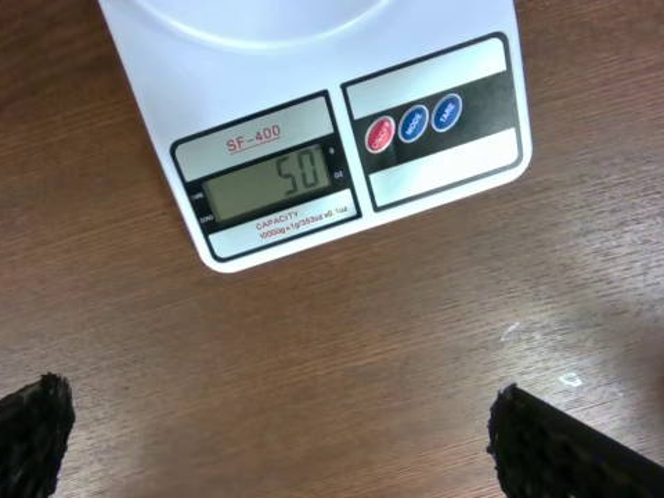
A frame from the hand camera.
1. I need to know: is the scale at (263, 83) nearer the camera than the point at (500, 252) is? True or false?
true
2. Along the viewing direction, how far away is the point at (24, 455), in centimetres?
7.4 cm
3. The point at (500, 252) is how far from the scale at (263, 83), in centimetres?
13.8 cm
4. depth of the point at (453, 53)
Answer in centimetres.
18.3 cm
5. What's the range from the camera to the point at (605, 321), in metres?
0.243 m
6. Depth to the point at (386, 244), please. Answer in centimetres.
22.0 cm
